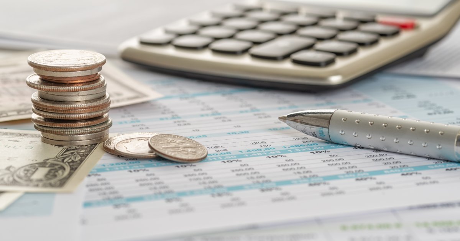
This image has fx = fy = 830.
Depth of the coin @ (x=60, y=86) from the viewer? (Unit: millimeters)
243 millimeters, roughly.
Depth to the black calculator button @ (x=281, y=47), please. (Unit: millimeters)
Approximately 321 millimeters.
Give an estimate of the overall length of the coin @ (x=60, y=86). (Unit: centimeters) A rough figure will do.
2 centimeters.
